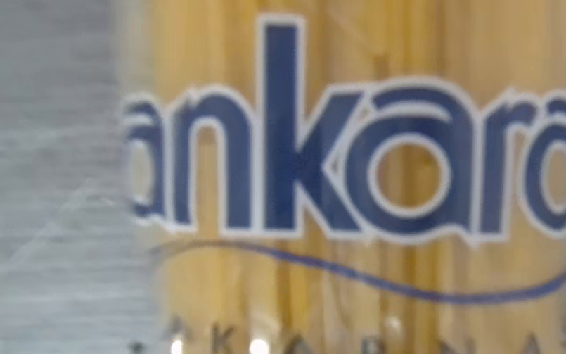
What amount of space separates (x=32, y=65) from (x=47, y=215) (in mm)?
26

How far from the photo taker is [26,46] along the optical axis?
0.329ft

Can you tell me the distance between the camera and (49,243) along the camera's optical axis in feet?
0.332

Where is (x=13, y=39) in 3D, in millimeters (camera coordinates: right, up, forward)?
(-48, 23, 101)

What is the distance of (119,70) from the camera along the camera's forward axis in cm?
9.7

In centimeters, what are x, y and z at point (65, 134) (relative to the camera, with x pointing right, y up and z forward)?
(-3.9, 0.7, 9.9)

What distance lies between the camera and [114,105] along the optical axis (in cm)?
9.7

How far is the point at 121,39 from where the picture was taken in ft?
0.316

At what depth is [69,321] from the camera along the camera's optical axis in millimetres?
101

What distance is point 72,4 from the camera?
9.8 centimetres

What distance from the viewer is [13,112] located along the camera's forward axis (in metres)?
0.101

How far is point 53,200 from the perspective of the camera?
101 mm

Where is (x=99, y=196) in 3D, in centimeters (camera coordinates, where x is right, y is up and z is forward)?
(-3.3, -0.4, 9.9)

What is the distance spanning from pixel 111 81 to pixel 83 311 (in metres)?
0.042
